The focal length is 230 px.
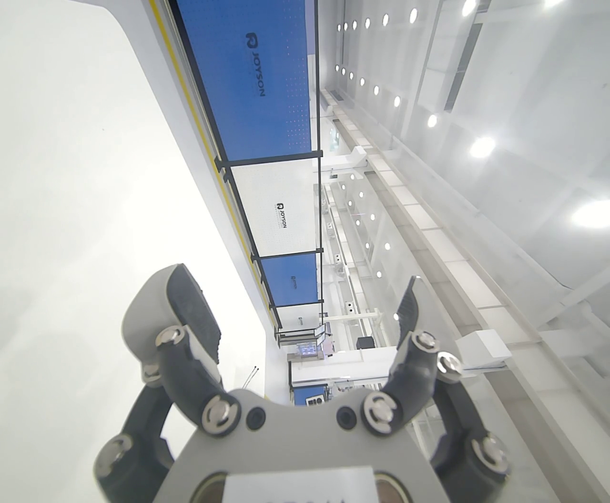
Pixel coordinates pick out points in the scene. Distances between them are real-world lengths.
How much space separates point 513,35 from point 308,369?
7156 millimetres

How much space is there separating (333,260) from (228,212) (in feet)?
16.377

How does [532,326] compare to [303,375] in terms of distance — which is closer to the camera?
[532,326]

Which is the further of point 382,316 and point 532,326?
point 382,316

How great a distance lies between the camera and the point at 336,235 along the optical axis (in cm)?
729.2

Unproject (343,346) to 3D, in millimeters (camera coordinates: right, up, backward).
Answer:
(1137, -2139, -5660)

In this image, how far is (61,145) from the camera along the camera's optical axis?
182 millimetres

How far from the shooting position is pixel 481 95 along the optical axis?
399.2 cm

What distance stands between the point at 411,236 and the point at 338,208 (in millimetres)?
3259

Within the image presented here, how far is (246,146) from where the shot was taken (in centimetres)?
208.9

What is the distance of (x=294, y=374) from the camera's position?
14.859 feet

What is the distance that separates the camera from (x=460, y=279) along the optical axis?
3824 mm

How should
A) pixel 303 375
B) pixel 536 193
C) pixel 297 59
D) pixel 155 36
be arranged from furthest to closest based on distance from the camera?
1. pixel 303 375
2. pixel 536 193
3. pixel 297 59
4. pixel 155 36

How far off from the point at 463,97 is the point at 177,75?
5555mm

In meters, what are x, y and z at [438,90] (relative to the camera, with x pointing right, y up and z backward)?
(3.205, 4.066, -4.900)

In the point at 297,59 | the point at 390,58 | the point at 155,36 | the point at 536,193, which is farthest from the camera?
the point at 390,58

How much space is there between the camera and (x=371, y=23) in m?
7.019

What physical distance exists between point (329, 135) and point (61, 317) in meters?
9.939

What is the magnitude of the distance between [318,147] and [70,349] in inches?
92.77

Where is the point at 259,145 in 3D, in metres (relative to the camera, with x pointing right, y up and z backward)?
(-0.400, 1.155, -2.083)

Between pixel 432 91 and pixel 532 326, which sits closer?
pixel 532 326

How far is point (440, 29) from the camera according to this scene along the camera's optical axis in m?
4.674

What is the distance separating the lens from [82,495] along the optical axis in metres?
0.168
